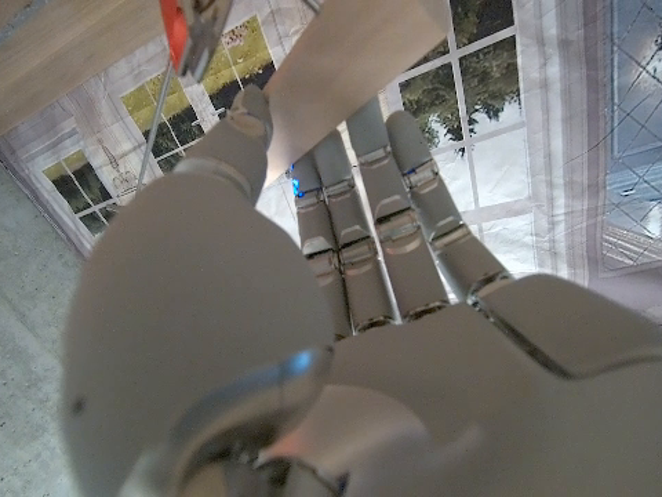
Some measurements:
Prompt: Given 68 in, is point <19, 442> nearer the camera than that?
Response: yep

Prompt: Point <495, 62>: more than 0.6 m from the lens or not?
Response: nope

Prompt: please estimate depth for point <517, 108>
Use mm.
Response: 493 mm

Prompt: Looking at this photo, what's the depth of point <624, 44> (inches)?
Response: 17.4 in

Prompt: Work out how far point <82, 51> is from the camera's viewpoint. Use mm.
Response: 475 mm

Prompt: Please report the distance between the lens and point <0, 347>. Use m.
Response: 0.756 m

